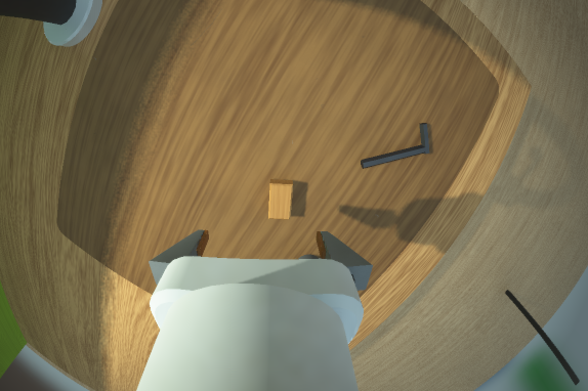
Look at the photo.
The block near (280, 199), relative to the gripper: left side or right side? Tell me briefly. Right, judging by the image.
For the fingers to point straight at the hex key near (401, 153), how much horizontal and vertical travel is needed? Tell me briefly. The offset is 5.3 inches to the right and 1.4 inches up.
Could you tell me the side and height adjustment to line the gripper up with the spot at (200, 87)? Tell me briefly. Translate 2.5 inches to the left and 3.7 inches up.
